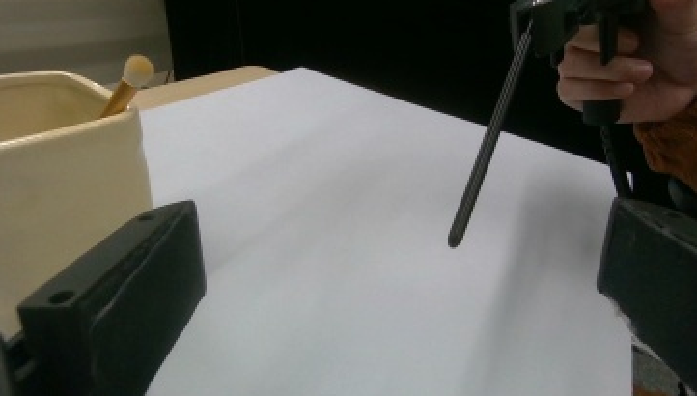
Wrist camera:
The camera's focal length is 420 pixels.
> How far into the scene is point (429, 87), counting from the camera?
Options: 0.70 m | 1.10 m | 0.45 m | 1.73 m
1.10 m
> Measure how far point (394, 39) and point (437, 209) are from each other.
Options: 0.85 m | 1.61 m | 3.03 m
0.85 m
> How far would I have to move to get from the wooden stick at (128, 76) to point (319, 385) in a straight line?
Options: 0.06 m | 0.18 m | 0.30 m | 0.11 m
0.18 m
> What is the distance between the camera and the wooden stick at (128, 76)?
Options: 0.11 m | 0.20 m
0.20 m
